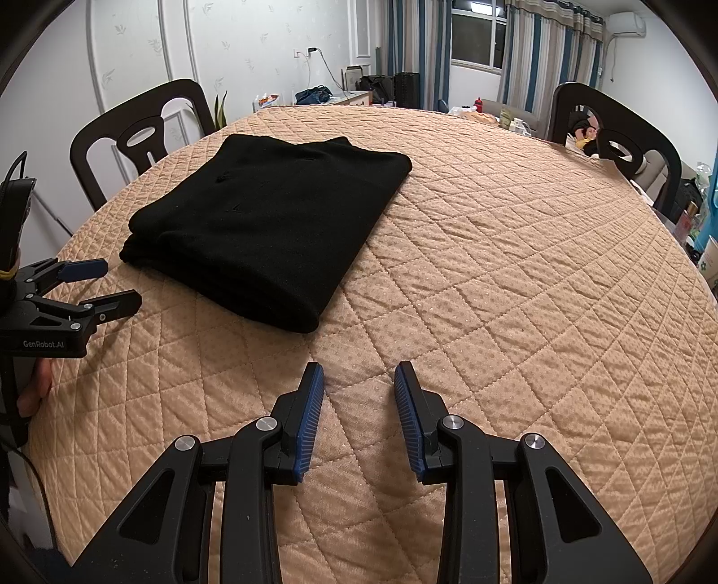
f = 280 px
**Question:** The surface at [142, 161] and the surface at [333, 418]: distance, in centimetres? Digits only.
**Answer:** 73.2

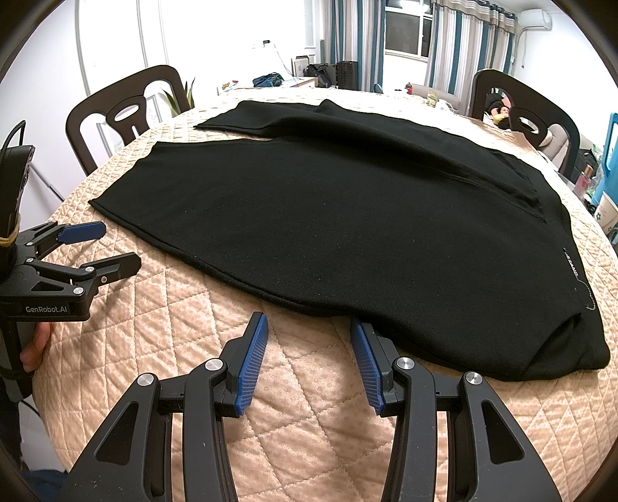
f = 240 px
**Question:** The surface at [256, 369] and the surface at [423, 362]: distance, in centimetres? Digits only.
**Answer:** 8.7

